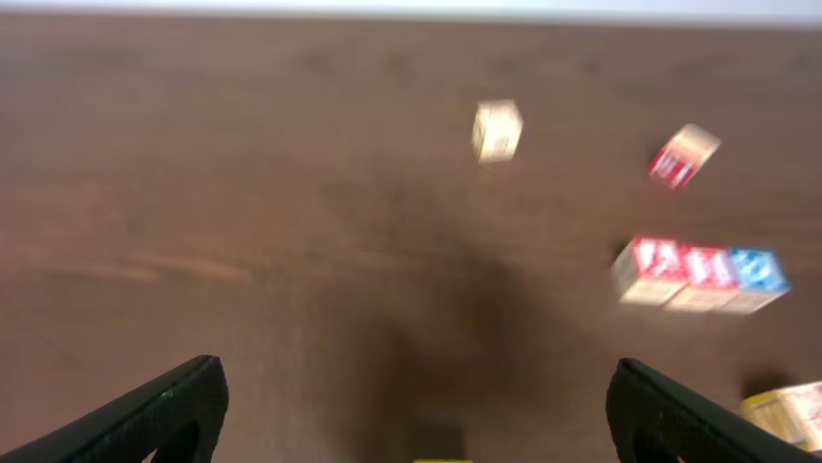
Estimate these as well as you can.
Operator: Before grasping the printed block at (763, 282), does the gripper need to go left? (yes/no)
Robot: No
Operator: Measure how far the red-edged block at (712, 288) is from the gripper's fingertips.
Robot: 243 mm, roughly.
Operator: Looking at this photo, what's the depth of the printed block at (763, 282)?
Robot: Looks like 254 mm.
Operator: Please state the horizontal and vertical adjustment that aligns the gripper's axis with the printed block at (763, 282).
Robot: Move 215 mm right and 67 mm down.
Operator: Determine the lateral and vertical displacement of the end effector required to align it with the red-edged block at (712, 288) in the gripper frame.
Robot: You'd move 183 mm right and 71 mm down.
